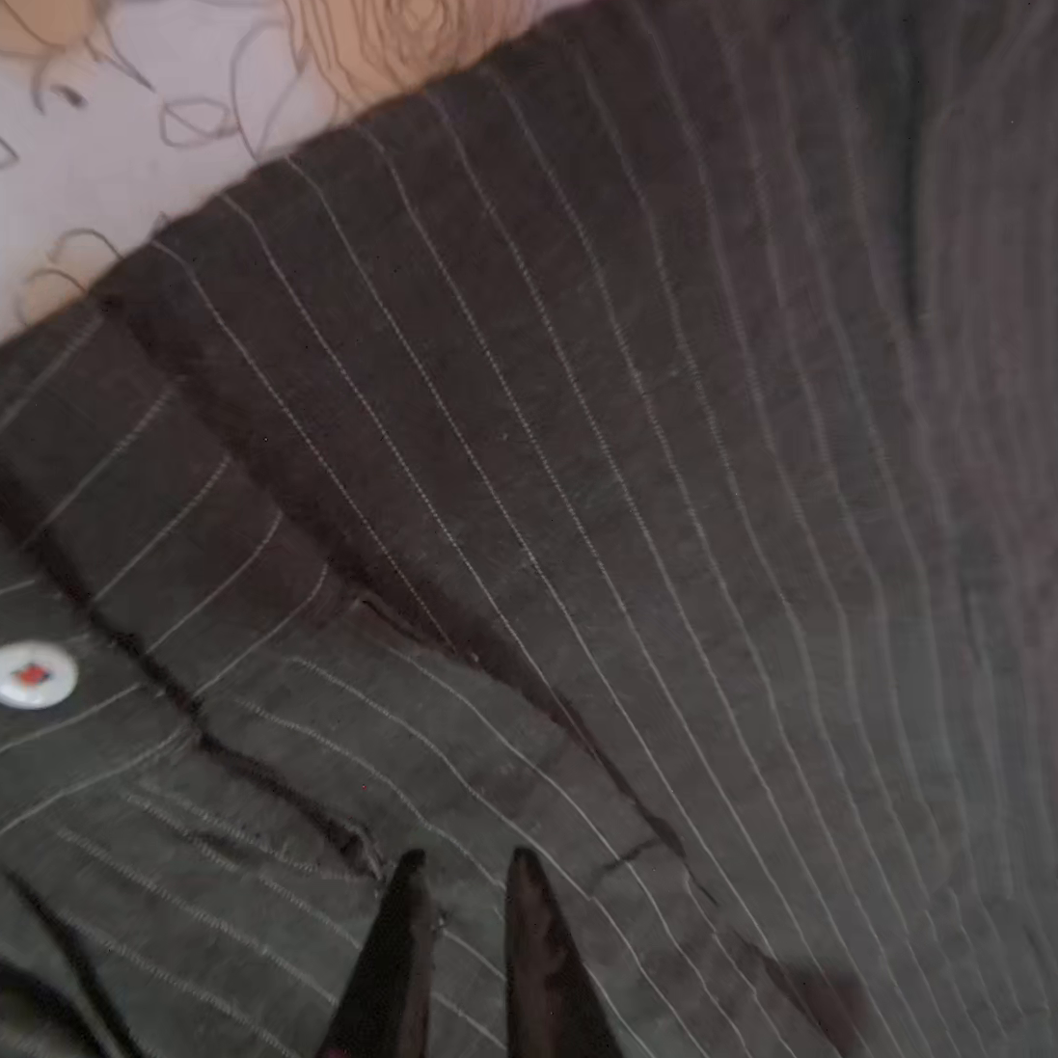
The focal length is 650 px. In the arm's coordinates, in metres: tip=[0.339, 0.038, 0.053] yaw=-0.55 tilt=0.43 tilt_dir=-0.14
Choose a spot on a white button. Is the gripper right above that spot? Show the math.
White button: at (28, 674)
Where the gripper would land: (392, 740)
Gap right in the image: about -0.055 m
Gap up in the image: about 0.028 m
Image right, in the arm's axes = (cos(yaw), sin(yaw)) = (cos(-0.55), sin(-0.55)) = (0.853, -0.523)
Image up, in the arm's axes = (-sin(yaw), cos(yaw)) = (0.523, 0.853)
Move = gap right * image right + gap up * image up = -0.055 * (0.853, -0.523) + 0.028 * (0.523, 0.853) = (-0.032, 0.053) m
Target = tip + move = (0.339, 0.038) + (-0.032, 0.053) = (0.307, 0.091) m
Length of the move = sqrt((-0.032)^2 + 0.053^2) = 0.062 m
Lined up (within 0.02 m)? 0.062 >= 0.02, so no
